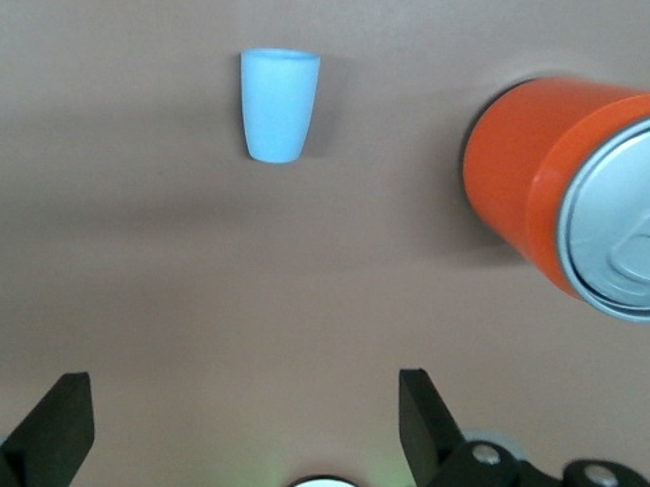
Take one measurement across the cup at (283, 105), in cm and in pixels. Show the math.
Physical span ~ 7.0 cm
Edges: (242, 105), (312, 105)
Span in pixels = 312 - 242 = 70 px
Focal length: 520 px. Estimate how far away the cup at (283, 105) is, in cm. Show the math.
Depth = focal length * physical span / span in pixels = 520 * 7.0 / 70 = 52.0 cm
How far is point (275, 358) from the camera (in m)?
0.66
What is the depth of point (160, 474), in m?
0.72
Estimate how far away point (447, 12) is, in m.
0.53
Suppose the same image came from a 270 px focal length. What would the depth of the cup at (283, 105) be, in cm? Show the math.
Depth = focal length * physical span / span in pixels = 270 * 7.0 / 70 = 27.0 cm
